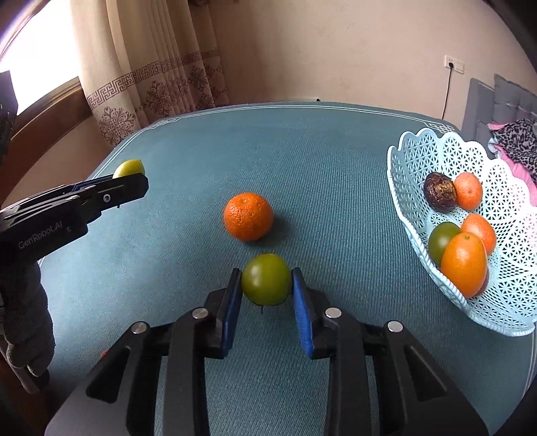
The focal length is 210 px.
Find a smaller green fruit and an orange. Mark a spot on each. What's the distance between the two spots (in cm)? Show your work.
Smaller green fruit: pixel (129, 167), depth: about 12.9 cm
Orange: pixel (248, 215), depth: about 15.3 cm
Gap in the image plane: about 9.9 cm
Depth gap = 15.3 - 12.9 = 2.4 cm
Straight-line distance = sqrt(gap in the image plane^2 + depth gap^2) = sqrt(9.9^2 + 2.4^2) = 10.2 cm
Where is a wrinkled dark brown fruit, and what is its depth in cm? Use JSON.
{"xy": [439, 188], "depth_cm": 14.1}
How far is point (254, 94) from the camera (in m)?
1.191
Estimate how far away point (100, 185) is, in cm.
9.7
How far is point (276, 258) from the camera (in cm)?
11.5
